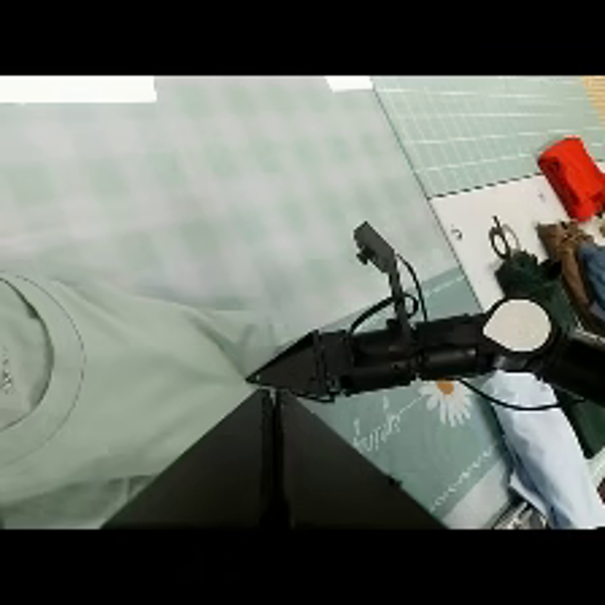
> Find the real distance, not the image one, between pixel (563, 301) and pixel (185, 317).
about 32.6 in
> For this image, is the camera closer to pixel (455, 179) or not, when compared with pixel (255, 317)?
no
> Estimate the true distance between pixel (455, 179) and pixel (255, 317).
about 22.9 in
> pixel (185, 317) vs pixel (98, 471), which is further away
pixel (185, 317)
> Tell me how far into the scene pixel (563, 301) sits, measured from the camera.
about 46.6 in
> Pixel (352, 390) — depth?
about 24.7 in
